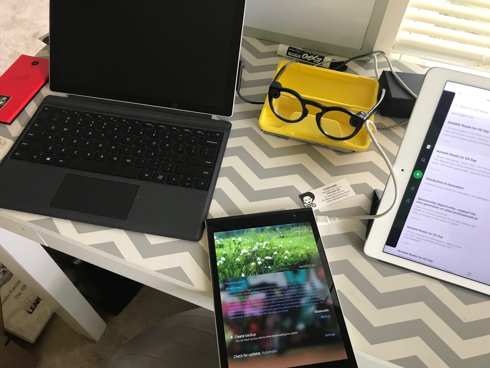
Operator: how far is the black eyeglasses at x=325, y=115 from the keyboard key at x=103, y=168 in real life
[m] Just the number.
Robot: 0.320
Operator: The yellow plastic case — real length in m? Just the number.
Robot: 0.174
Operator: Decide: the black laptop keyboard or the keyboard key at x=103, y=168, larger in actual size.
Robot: black laptop keyboard
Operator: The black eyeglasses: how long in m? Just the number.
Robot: 0.140
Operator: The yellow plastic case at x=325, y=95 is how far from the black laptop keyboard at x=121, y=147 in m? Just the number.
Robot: 0.308
